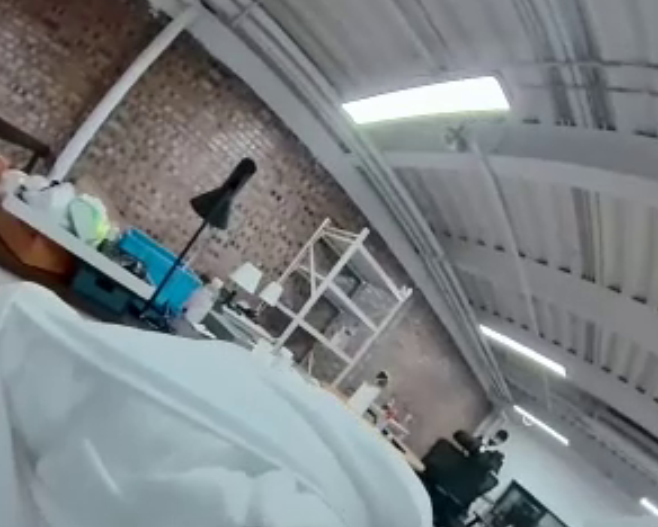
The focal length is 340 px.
Is the surface at (179, 145) more in the foreground than the surface at (388, 174)? Yes or no?
Yes.
Is the surface at (230, 82) more in the foreground than the surface at (449, 309)? Yes or no?
Yes.
Is the surface at (116, 86) more in the foreground than the surface at (327, 318)? Yes or no?
Yes.
Please report the distance between the lens and the surface at (445, 512). [centimeters] Spell it out.
Two hundred seventy-nine centimetres.
